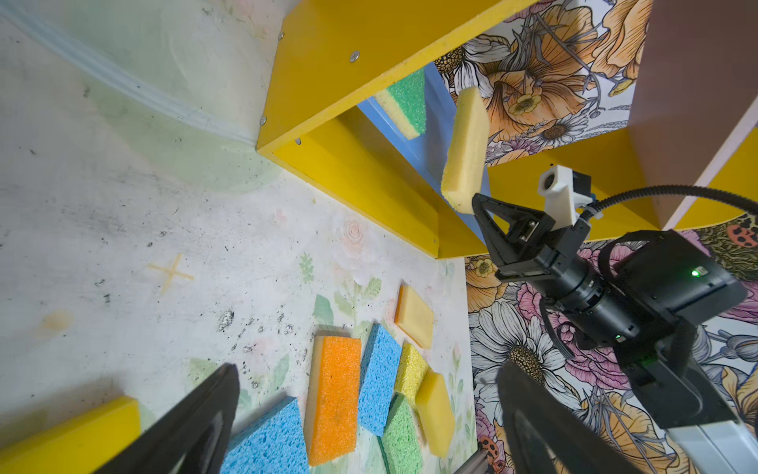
Quick sanity check: is the orange rectangular sponge @ (330, 428) closer than 110 mm to the end effector tips? (yes/no)
no

Does the TCP fall short of the pale tan sponge @ (464, 166) after 530 mm along its heading? (yes/no)
no

Looking at the image, is the pale tan sponge @ (464, 166) situated on the gripper's left or right?
right

I need to line up with the blue sponge @ (380, 361). How far sideways (millimeters)? Roughly is fine.
19 mm right

The green-topped sponge @ (401, 101): how do the jaws need to move on all three axes to get there (millimeters)? Roughly is fine.
31 mm right, 76 mm up, 190 mm forward

Teleop question: on the wrist feed, do I drive up or down to aim at the green sponge @ (401, 448)?
down

Relative to where the hand is now, is the green sponge @ (401, 448) left or right?
right

